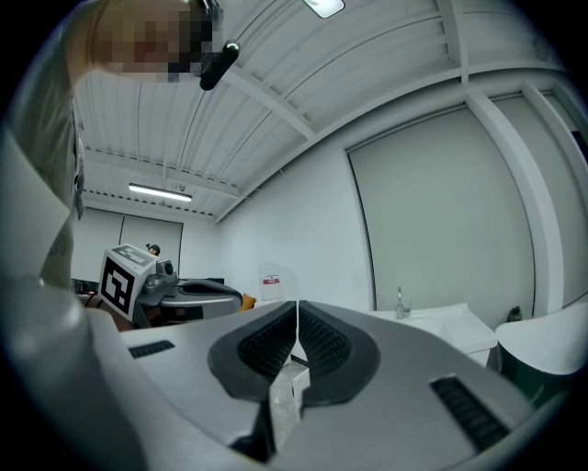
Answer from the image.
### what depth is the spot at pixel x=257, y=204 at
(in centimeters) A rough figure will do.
approx. 243 centimeters

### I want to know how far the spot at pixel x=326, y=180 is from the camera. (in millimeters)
approx. 1452 millimeters

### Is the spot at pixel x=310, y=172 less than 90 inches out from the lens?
yes

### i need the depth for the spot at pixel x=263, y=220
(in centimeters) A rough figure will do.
approx. 223 centimeters

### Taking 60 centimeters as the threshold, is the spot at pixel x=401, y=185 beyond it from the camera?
yes

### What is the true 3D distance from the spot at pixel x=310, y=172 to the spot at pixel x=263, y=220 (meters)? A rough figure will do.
approx. 1.08 meters

